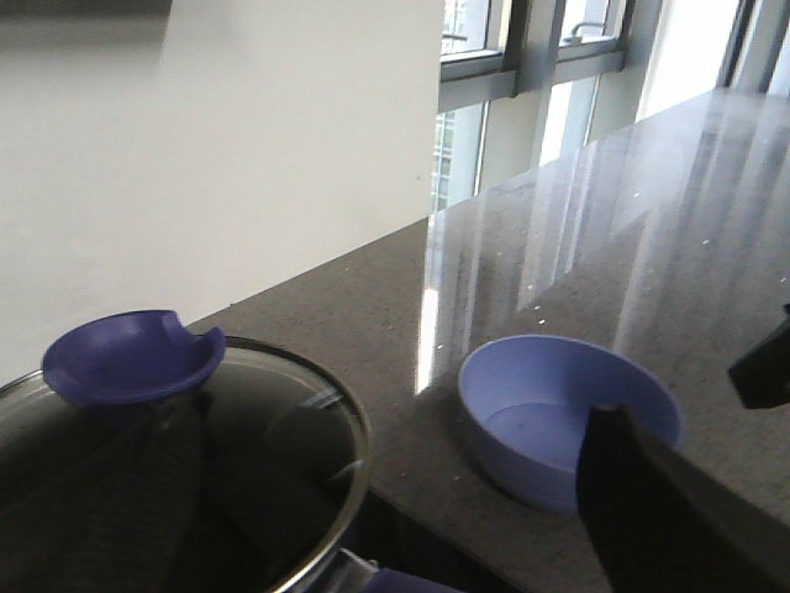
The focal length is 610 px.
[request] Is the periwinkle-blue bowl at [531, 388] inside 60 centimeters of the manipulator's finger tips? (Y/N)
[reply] Y
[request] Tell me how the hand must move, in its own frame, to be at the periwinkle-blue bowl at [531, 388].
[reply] 11.3 centimeters to the right; 18.6 centimeters down; 32.4 centimeters forward
